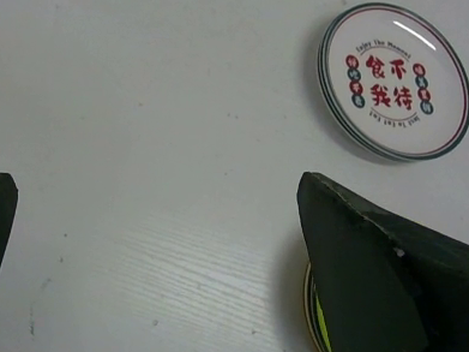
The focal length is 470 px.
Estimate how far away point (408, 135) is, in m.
0.46
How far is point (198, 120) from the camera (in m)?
0.43
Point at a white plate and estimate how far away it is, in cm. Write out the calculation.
Position in the image: (397, 88)
Endpoints: (346, 11), (441, 153)
Apparent size = √((441 - 346)² + (153 - 11)²) = 171 px
Real size ≈ 17.1 cm
Distance = focal length × real size / apparent size = 470 × 17.1 / 171 = 47.0 cm
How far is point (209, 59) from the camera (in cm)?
45.7
